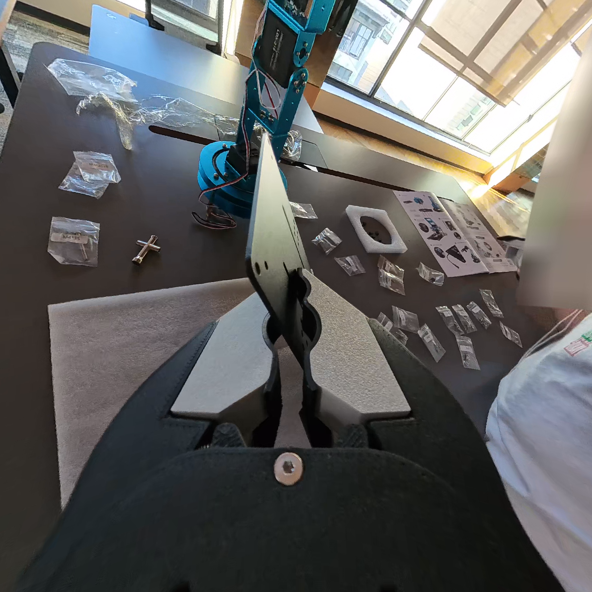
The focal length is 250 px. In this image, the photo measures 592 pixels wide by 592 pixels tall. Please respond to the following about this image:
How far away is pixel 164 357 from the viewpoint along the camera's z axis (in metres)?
0.25

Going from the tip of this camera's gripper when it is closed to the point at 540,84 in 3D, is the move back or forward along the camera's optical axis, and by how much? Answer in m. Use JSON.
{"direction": "forward", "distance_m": 3.920}

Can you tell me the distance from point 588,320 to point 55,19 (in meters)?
3.69

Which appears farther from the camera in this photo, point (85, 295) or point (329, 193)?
point (329, 193)

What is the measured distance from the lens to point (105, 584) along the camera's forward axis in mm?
38

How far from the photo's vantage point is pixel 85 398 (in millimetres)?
213

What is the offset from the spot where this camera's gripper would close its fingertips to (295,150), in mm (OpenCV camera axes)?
(-1, -319, 414)

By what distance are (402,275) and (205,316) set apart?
1.292ft

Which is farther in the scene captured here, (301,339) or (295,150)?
(295,150)

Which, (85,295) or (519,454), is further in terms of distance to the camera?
(519,454)

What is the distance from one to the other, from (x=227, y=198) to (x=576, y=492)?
0.52 metres

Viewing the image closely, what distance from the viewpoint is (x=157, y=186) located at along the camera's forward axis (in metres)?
0.36

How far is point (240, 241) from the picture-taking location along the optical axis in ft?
1.23

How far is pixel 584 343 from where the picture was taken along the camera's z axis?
23.8 cm

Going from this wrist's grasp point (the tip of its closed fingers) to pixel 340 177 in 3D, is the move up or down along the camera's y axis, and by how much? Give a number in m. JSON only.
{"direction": "up", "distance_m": 0.272}

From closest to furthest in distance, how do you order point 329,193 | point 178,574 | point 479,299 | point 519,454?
point 178,574 → point 519,454 → point 329,193 → point 479,299

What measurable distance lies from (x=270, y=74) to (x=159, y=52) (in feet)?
5.26

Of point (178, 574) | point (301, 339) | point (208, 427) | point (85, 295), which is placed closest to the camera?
point (178, 574)

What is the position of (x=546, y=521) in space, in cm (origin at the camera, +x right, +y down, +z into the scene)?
(29.5, 26.6, 29.3)

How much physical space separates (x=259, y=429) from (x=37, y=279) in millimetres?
262

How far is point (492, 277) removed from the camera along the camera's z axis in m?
0.68

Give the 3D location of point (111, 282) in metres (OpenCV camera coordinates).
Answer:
(-0.199, -0.015, 0.268)

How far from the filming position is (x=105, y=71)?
0.41 metres

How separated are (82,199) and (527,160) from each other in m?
7.12

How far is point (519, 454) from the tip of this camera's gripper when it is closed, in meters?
0.39

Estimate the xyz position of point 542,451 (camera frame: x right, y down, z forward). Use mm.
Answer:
(279, 176, 280)

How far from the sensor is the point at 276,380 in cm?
7.6
